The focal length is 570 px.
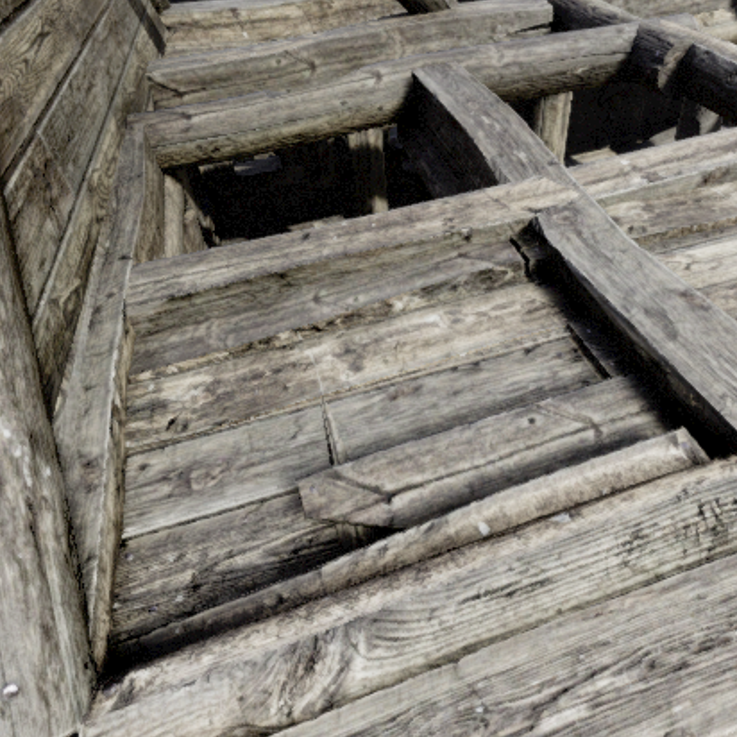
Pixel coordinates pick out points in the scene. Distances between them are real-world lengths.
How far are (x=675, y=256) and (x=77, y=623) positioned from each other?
9.61ft

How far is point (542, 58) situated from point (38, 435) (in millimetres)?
4754

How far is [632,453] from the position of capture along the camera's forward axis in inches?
71.6

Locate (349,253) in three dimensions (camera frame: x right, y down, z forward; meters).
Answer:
(-0.08, -0.58, 3.00)

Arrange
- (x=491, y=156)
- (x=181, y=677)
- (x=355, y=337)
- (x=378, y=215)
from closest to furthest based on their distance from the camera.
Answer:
(x=181, y=677), (x=355, y=337), (x=378, y=215), (x=491, y=156)

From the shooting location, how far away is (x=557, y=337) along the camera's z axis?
2.54 meters

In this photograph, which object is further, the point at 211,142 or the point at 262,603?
the point at 211,142

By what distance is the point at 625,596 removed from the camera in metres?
1.44

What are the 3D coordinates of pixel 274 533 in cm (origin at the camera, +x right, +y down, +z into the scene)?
(-32, 60, 209)

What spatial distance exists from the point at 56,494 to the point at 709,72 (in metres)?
4.97

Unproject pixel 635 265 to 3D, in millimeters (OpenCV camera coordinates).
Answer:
(1257, -479, 2565)

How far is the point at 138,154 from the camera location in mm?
4274

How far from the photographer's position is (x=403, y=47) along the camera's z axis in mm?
6027

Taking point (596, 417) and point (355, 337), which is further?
point (355, 337)

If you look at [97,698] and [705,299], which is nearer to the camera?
[97,698]

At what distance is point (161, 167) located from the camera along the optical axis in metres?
4.90

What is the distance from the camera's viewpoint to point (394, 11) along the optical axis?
8.12 m

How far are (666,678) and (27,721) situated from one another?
1.54m

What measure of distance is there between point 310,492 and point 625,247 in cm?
189

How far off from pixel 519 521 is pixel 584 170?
2401mm

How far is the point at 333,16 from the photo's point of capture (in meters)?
8.07

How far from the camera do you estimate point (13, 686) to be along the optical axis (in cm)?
144

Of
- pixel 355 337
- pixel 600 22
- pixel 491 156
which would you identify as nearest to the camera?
pixel 355 337
